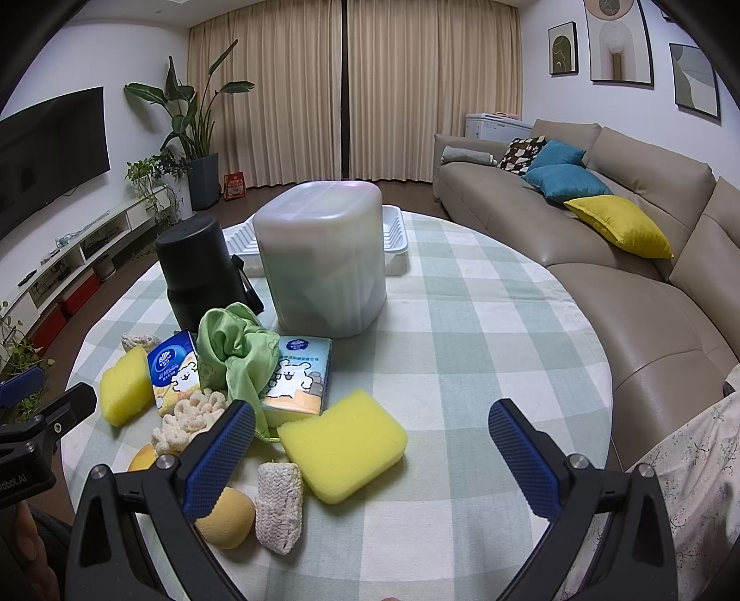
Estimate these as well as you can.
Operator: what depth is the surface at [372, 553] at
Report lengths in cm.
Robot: about 12.3 cm
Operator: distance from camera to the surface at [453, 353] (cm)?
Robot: about 24.8 cm
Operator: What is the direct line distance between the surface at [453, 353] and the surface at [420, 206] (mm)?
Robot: about 2011 mm
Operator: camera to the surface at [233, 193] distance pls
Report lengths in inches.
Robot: about 95.9 in
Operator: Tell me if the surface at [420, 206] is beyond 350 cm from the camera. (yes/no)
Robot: no
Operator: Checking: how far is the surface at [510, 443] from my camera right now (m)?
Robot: about 0.086 m
